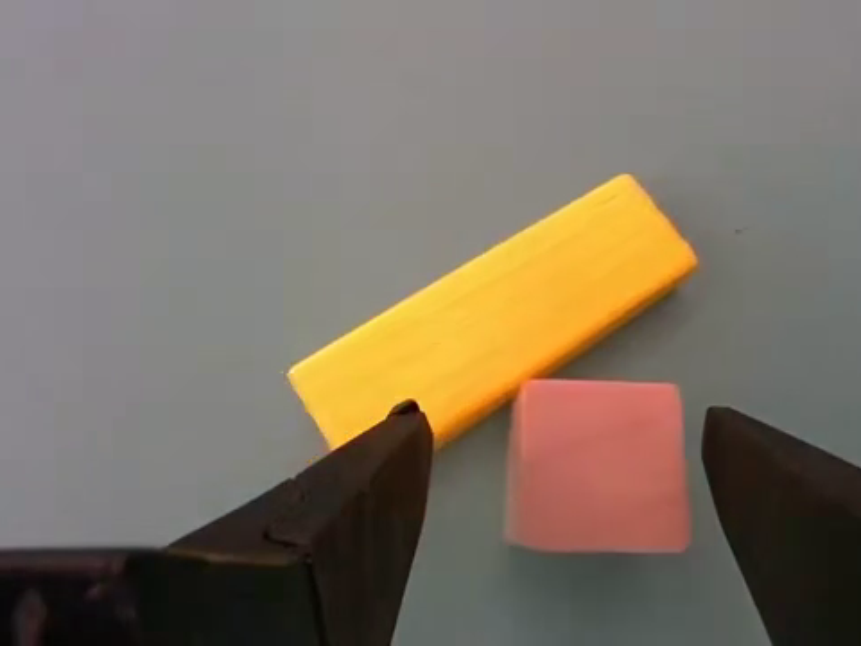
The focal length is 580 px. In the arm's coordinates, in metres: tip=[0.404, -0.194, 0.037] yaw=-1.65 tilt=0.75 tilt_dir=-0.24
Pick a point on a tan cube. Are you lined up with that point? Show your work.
Tan cube: at (596, 462)
Where the gripper would land if lowered straight down: (571, 429)
Error right in the picture ≈ 0.003 m
Error up in the picture ≈ -0.007 m
Picture right, in the arm's axes = (cos(yaw), sin(yaw)) = (cos(-1.65), sin(-1.65)) = (-0.079, -0.997)
Picture up, in the arm's axes = (-sin(yaw), cos(yaw)) = (0.997, -0.079)
Move = error right × picture right + error up × picture up = 0.003 × (-0.079, -0.997) + (-0.007) × (0.997, -0.079) = (-0.007, -0.002) m
New position = tip + move = (0.404, -0.194) + (-0.007, -0.002) = (0.397, -0.196) m
Distance to move = √((-0.007)² + (-0.002)²) = 0.007 m
Lined up (within 0.02 m)? 0.007 < 0.02, so yes
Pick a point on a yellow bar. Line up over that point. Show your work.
Yellow bar: at (495, 309)
Where the gripper would land if lowered straight down: (571, 429)
Error right in the picture ≈ -0.014 m
Error up in the picture ≈ 0.027 m
Picture right, in the arm's axes = (cos(yaw), sin(yaw)) = (cos(-1.65), sin(-1.65)) = (-0.079, -0.997)
Picture up, in the arm's axes = (-sin(yaw), cos(yaw)) = (0.997, -0.079)
Move = error right × picture right + error up × picture up = -0.014 × (-0.079, -0.997) + 0.027 × (0.997, -0.079) = (0.028, 0.012) m
New position = tip + move = (0.404, -0.194) + (0.028, 0.012) = (0.432, -0.182) m
Distance to move = √(0.028² + 0.012²) = 0.030 m
Lined up before the move (within 0.02 m)? 0.030 ≥ 0.02, so no
